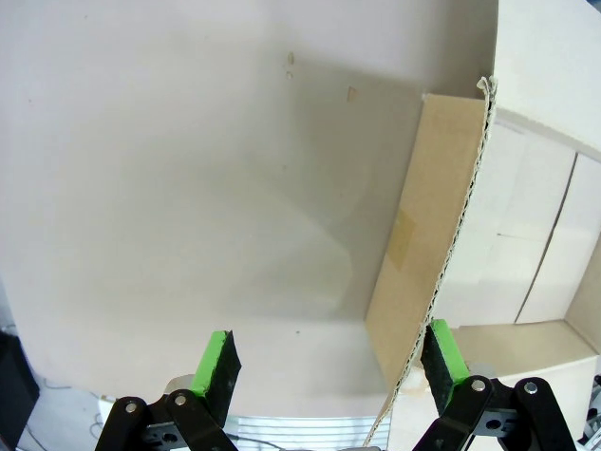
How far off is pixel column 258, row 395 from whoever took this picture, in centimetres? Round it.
40 centimetres
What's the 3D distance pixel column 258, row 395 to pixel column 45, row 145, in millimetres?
373 millimetres
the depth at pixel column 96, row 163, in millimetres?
272 millimetres
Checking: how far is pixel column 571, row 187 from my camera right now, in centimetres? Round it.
33 centimetres
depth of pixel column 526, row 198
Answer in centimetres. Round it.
33 centimetres
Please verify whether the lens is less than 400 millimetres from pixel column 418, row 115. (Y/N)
Y
